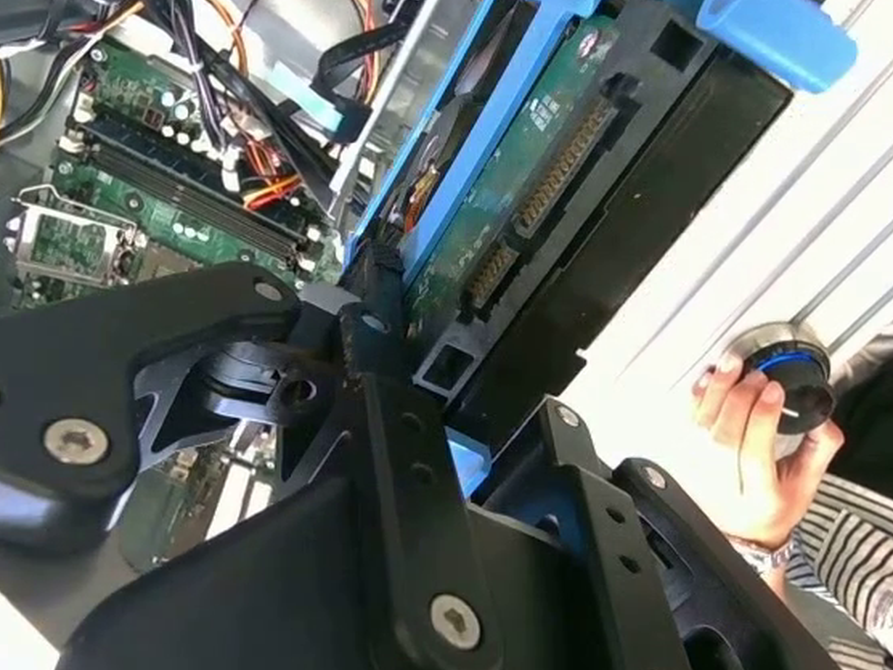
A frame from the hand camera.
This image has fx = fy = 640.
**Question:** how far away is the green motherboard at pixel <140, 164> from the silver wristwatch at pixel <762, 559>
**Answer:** roughly 51.5 cm

